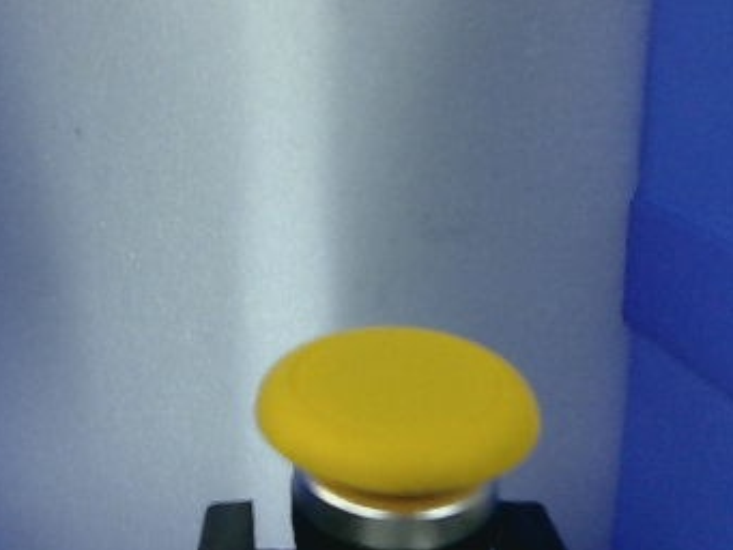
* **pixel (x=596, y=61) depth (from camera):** 0.24 meters
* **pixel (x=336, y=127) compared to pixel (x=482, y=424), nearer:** pixel (x=482, y=424)
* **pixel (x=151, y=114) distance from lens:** 0.23 meters
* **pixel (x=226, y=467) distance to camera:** 0.25 meters
